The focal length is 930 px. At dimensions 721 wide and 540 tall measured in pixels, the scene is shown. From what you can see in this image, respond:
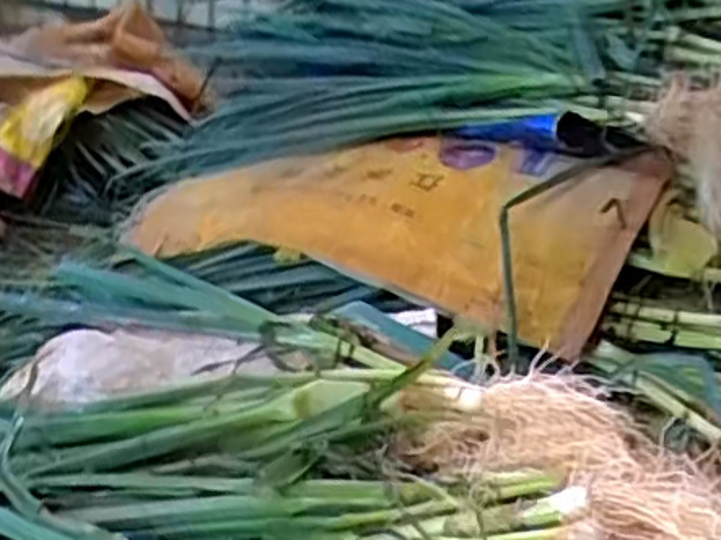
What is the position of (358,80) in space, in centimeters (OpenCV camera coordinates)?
(-0.2, -25.1, 122.6)

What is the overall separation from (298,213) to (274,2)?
44.9 centimetres

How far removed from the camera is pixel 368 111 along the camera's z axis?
4.089ft

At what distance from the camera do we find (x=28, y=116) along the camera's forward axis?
1586mm

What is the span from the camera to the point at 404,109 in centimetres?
116.3

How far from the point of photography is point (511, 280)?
2.586 ft

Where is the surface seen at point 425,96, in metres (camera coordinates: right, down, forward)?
(0.077, -0.206, 1.104)

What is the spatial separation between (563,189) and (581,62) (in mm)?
131

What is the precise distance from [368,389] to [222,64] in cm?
91.1

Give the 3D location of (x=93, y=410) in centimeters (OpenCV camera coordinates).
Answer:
(-18.7, 9.9, 65.2)

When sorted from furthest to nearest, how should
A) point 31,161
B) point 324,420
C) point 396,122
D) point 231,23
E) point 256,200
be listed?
1. point 31,161
2. point 231,23
3. point 396,122
4. point 256,200
5. point 324,420

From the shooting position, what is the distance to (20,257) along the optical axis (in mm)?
1480

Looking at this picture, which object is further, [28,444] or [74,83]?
[74,83]

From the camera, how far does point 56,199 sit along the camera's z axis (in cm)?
170.0

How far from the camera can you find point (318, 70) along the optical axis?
1275 mm

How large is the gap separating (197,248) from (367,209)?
0.20 meters

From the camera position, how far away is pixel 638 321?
2.809 feet

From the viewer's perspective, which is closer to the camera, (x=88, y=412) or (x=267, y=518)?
(x=267, y=518)

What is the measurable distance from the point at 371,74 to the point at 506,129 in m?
0.28

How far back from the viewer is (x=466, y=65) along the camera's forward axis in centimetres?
107.7

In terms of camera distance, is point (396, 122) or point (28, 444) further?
point (396, 122)

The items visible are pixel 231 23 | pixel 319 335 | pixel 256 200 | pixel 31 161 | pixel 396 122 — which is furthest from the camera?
pixel 31 161

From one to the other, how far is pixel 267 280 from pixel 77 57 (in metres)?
1.48
